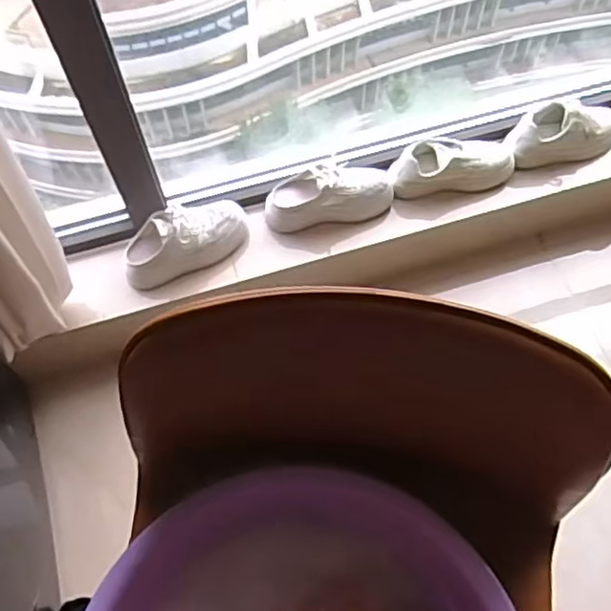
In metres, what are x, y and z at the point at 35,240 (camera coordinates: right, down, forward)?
(-0.414, -0.100, 1.015)

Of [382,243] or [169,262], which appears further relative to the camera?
[382,243]

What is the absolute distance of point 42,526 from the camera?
120.9cm

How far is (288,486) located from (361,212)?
0.968m

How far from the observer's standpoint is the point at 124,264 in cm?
136.0

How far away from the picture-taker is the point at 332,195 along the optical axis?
1.339 m

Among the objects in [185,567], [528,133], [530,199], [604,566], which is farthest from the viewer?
[530,199]

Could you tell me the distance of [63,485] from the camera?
1397 mm

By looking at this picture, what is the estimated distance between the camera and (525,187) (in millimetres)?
1533

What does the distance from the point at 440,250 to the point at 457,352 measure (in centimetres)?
121.0

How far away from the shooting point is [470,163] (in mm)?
1390

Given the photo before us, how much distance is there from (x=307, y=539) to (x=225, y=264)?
0.946 meters

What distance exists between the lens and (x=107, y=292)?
1362mm

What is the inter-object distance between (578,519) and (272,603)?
3.043 ft

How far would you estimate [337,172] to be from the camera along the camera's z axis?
1346 millimetres

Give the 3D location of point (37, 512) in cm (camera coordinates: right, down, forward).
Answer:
(-49.1, 38.0, 120.9)

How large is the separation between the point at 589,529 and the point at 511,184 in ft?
2.435

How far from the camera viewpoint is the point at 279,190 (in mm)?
1396

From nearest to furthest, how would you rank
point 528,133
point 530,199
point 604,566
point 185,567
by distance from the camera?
point 185,567
point 604,566
point 528,133
point 530,199

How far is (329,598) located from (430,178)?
3.390ft

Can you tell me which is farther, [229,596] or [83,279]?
[83,279]

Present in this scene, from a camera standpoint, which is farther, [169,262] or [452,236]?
[452,236]

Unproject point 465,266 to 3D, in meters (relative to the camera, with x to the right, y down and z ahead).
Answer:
(0.399, -0.098, 1.654)
